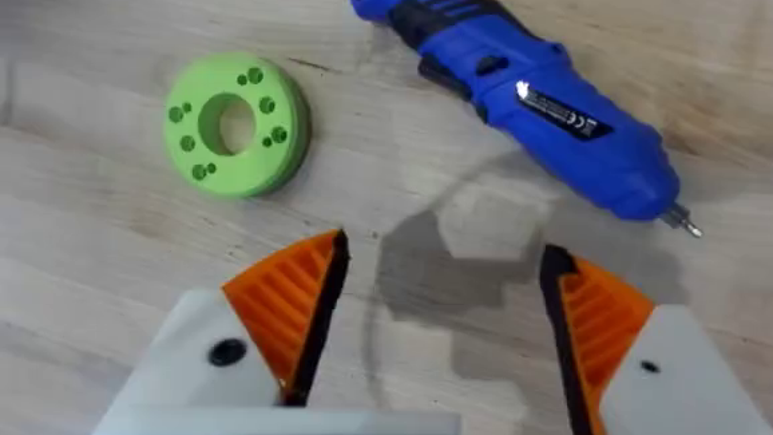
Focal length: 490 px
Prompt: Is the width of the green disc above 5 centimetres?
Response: Yes.

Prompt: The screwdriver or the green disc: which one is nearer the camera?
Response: The screwdriver.

